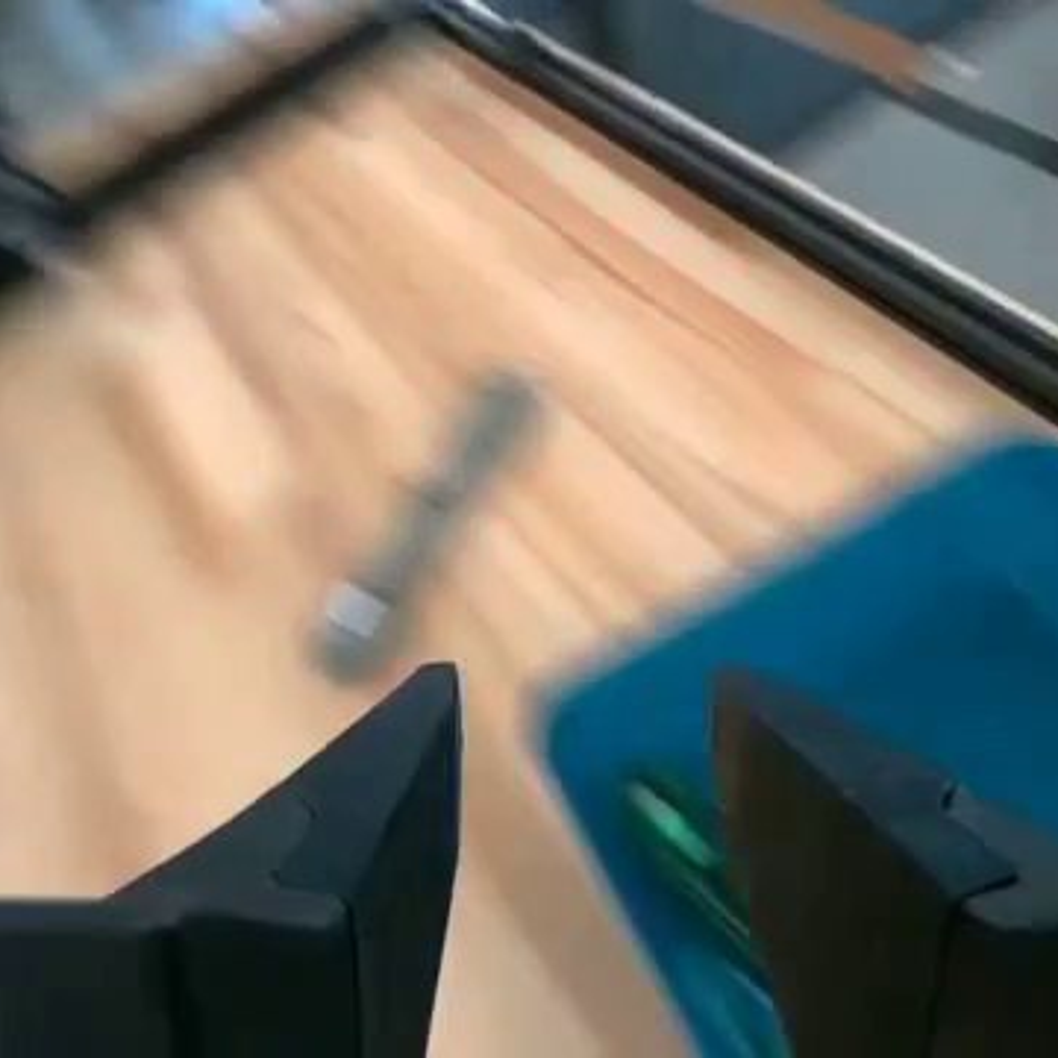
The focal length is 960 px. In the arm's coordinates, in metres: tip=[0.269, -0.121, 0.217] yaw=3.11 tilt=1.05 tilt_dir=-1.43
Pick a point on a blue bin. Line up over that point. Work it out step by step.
Blue bin: at (1006, 621)
Where the gripper would land: (768, 1054)
Gap right in the image ≈ 0.104 m
Gap up in the image ≈ 0.129 m
Image right, in the arm's axes = (cos(yaw), sin(yaw)) = (cos(3.11), sin(3.11)) = (-1.000, 0.032)
Image up, in the arm's axes = (-sin(yaw), cos(yaw)) = (-0.032, -1.000)
Move = gap right · image right + gap up · image up = 0.104 · (-1.000, 0.032) + 0.129 · (-0.032, -1.000) = (-0.108, -0.126) m
Target = tip + move = (0.269, -0.121) + (-0.108, -0.126) = (0.161, -0.247) m
Length of the move = √((-0.108)² + (-0.126)²) = 0.166 m
Lined up before the move (within 0.02 m)? 0.166 ≥ 0.02, so no
